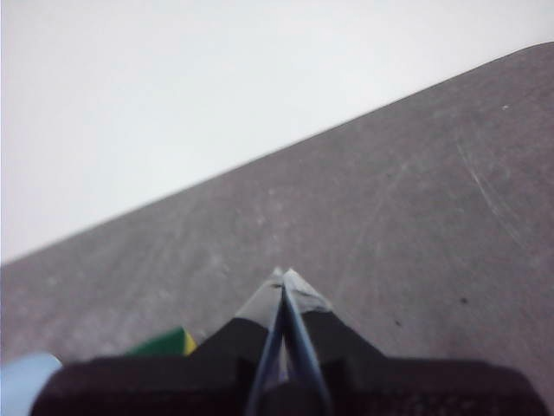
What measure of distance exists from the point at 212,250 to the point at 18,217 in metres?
0.58

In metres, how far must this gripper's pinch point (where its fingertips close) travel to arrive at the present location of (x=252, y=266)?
0.34

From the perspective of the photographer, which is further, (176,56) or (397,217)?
(176,56)

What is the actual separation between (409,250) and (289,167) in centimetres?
34.9

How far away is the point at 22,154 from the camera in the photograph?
792 millimetres

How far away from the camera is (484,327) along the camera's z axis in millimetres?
276

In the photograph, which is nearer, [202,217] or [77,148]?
[202,217]

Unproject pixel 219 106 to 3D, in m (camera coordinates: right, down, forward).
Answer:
(-0.125, -0.195, 0.757)

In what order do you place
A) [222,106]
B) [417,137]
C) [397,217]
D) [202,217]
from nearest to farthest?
[397,217] → [417,137] → [202,217] → [222,106]

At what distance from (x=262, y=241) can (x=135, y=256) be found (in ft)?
0.82

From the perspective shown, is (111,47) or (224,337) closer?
(224,337)

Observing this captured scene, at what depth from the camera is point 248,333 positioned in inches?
3.48

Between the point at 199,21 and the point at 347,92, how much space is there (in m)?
0.30

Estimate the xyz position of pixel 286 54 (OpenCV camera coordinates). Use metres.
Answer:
(0.004, -0.279, 0.714)

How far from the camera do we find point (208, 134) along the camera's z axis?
783mm

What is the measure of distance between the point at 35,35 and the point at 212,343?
802 mm

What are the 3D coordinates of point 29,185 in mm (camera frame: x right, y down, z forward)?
(-534, -44, 825)

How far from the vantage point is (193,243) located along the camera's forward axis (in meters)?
0.58

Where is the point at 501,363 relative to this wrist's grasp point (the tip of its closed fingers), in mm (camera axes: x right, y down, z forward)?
(139, 74, 117)

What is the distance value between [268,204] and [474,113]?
32.7 centimetres

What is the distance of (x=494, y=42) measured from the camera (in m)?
0.71

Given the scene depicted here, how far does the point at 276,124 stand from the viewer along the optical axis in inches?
30.65

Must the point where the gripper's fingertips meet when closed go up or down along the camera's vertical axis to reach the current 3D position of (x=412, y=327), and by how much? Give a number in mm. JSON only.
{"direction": "down", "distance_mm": 67}

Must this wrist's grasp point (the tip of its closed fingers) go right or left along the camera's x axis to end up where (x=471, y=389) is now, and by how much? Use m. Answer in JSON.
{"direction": "right", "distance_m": 0.026}

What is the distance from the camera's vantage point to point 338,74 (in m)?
0.73

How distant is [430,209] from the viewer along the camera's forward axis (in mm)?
417

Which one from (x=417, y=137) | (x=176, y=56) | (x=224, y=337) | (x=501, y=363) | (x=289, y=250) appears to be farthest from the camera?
(x=176, y=56)
